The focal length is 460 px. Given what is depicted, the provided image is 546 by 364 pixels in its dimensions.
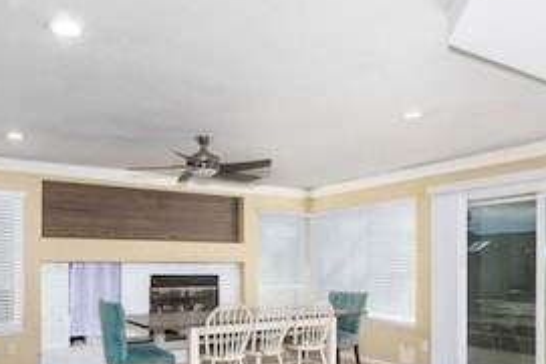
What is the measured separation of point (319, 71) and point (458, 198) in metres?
3.01

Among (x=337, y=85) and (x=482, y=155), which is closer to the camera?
(x=337, y=85)

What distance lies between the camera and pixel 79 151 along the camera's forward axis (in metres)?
4.62

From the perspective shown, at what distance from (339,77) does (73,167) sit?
3.45m

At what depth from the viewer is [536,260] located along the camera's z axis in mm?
4784

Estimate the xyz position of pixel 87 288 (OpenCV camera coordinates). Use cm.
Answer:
(-227, 130, 518)

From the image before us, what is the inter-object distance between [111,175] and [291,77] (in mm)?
3190

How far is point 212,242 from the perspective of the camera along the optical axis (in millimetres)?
6251

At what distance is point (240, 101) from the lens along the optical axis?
3.46 meters

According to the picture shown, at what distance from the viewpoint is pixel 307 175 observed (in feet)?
20.3

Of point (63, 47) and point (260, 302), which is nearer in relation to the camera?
point (63, 47)

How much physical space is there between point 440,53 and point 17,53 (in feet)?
7.52

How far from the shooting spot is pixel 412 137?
181 inches

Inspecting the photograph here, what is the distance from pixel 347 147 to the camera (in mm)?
4893

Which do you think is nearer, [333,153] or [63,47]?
[63,47]

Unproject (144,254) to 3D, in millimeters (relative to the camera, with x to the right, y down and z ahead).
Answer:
(-1665, 934, 5583)

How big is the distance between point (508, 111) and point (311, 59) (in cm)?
188

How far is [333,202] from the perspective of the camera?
271 inches

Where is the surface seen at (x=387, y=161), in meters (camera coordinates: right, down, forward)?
(1.19, -0.14, 5.58)

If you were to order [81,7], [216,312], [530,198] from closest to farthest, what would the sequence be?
[81,7] < [216,312] < [530,198]

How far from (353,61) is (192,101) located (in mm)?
1138

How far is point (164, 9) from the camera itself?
87.1 inches

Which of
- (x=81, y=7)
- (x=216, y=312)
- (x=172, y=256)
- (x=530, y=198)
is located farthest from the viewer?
(x=172, y=256)
